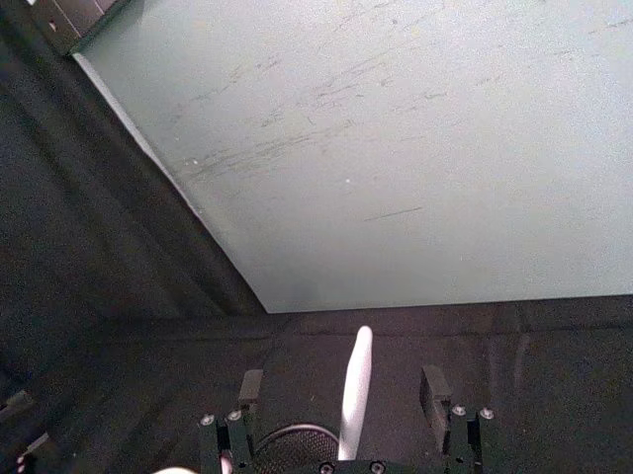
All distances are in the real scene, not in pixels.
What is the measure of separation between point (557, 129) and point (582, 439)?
0.418 metres

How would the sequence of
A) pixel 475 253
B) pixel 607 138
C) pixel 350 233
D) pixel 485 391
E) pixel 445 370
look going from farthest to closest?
1. pixel 350 233
2. pixel 475 253
3. pixel 607 138
4. pixel 445 370
5. pixel 485 391

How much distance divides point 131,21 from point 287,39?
303mm

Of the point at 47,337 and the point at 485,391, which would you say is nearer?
the point at 485,391

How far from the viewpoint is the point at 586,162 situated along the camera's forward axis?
54.1 cm

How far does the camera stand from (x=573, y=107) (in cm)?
50.5

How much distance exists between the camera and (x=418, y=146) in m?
0.621

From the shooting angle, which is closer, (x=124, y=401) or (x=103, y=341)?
(x=124, y=401)

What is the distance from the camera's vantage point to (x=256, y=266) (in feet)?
3.191

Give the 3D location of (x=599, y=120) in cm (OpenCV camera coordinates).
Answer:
(37.0, -15.3, 50.3)

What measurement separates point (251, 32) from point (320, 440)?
1.960 ft

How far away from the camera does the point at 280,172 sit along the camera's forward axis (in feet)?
2.497

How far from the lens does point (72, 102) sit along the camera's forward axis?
76.1 cm

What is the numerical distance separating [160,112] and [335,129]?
0.377 m

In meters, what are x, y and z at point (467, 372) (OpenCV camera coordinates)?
(0.133, 0.119, 0.342)

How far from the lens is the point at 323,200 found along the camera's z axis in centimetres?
76.4

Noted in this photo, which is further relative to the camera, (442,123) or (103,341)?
(103,341)

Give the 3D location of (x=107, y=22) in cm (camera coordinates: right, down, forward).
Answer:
(-37.0, -38.4, 68.4)

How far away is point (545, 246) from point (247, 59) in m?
0.584

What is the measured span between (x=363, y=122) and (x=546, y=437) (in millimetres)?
494

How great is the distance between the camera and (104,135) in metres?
0.796

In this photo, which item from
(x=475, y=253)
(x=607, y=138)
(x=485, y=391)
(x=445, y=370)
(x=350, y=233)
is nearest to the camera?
(x=485, y=391)

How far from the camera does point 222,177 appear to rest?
2.725 ft
